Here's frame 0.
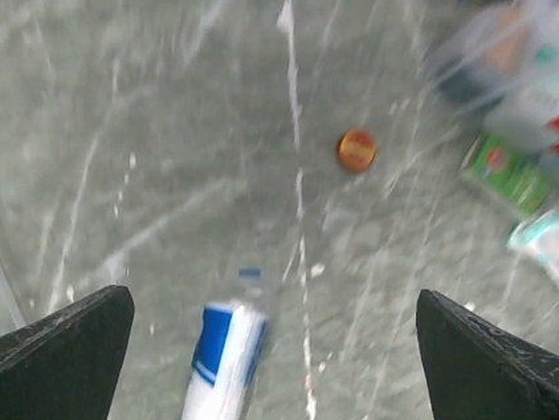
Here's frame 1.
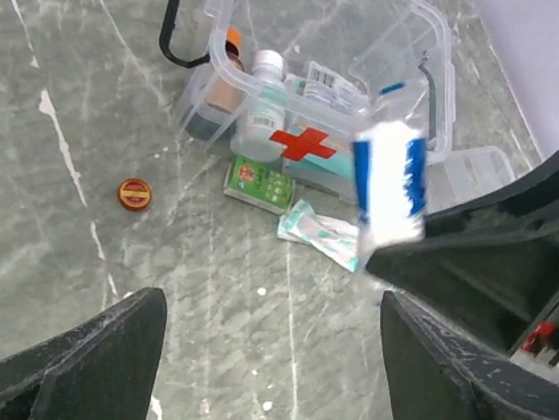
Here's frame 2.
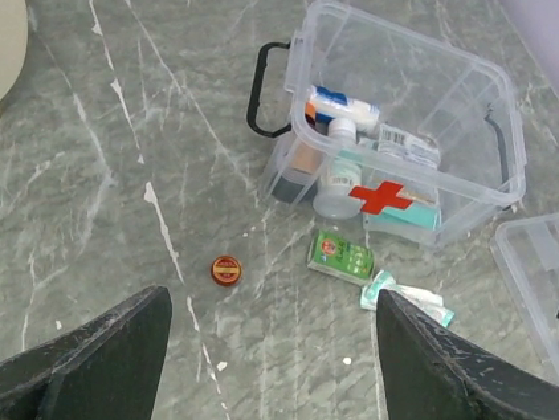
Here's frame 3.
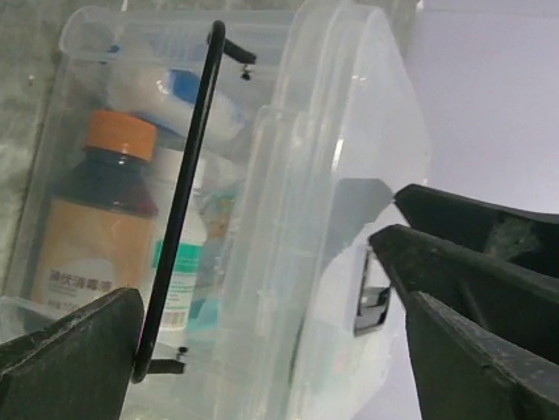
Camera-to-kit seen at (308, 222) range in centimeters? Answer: 16.3
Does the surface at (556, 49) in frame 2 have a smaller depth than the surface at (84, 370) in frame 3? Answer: no
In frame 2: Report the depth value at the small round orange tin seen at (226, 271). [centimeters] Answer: 44.8
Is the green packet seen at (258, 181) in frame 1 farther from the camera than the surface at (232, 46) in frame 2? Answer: no
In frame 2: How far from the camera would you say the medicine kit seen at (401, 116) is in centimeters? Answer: 59.2
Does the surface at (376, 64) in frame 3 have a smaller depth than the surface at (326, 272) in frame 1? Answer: yes
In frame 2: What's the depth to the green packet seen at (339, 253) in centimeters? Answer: 47.5
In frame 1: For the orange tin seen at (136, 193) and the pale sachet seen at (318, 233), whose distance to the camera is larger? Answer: pale sachet
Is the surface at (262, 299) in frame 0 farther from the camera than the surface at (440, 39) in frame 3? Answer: no
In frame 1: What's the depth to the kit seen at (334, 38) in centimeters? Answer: 56.6
